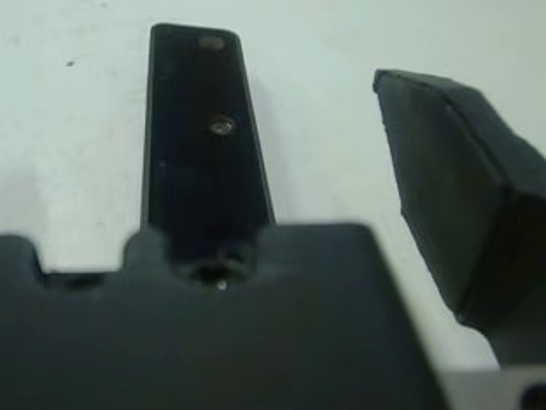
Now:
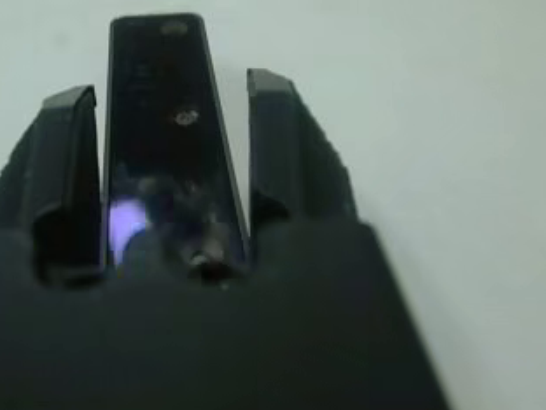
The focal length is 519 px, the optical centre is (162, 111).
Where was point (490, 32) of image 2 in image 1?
[493, 84]
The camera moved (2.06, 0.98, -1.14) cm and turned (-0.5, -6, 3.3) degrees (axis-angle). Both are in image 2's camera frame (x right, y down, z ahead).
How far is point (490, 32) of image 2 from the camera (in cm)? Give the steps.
Same point in image 1: (493, 84)
Lens distortion: small
Corrected for the turn = (493, 84) rotated by (0.5, 6, -3.3) degrees = (573, 55)
Disparity in x = 573 - 490 = 83 px
Pixels from centre = 573 - 162 = 411 px
Depth = (focal length * move right - pixels from centre * move ahead) / disparity = (519 * 2.06 - 411 * (-1.14)) / 83 = (1069.14 - (-468.54)) / 83 = 1537.68 / 83 = 18.5 cm
